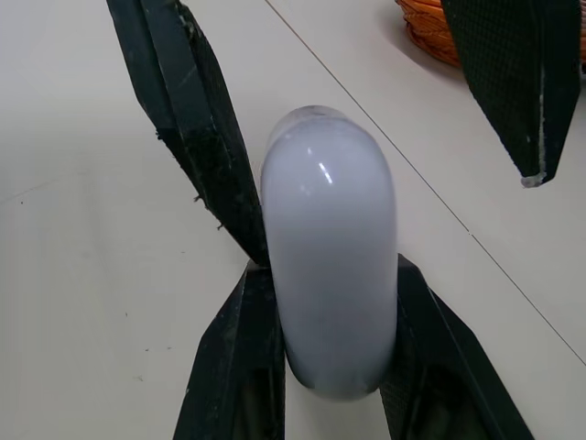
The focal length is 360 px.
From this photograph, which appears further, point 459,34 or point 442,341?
point 459,34

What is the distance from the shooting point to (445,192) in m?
0.271

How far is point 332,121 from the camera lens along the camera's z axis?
0.065 meters

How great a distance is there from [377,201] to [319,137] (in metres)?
0.015

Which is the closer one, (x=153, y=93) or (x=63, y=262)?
(x=153, y=93)

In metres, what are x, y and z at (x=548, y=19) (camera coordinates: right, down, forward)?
(0.045, -0.035, 0.062)

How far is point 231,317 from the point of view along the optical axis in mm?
66

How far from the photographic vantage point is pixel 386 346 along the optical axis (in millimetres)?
64

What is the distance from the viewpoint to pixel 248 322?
64 millimetres

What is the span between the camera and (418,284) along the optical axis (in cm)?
7.1

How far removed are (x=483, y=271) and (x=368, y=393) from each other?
19.7 cm

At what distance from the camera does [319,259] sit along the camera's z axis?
2.28 inches

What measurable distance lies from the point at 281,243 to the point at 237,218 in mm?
16

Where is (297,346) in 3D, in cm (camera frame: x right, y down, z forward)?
(0.0, 2.3, 6.4)

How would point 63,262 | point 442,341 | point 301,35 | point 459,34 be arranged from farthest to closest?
point 301,35 → point 63,262 → point 459,34 → point 442,341

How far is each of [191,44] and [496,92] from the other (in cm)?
6.5

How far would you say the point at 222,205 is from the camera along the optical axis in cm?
7.1

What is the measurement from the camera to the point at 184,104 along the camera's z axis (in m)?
0.065

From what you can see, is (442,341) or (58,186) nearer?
(442,341)

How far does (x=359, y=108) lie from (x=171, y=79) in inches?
11.29

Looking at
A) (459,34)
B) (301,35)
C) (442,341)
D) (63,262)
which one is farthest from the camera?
(301,35)

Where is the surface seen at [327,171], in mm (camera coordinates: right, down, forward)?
(5, -8, 58)
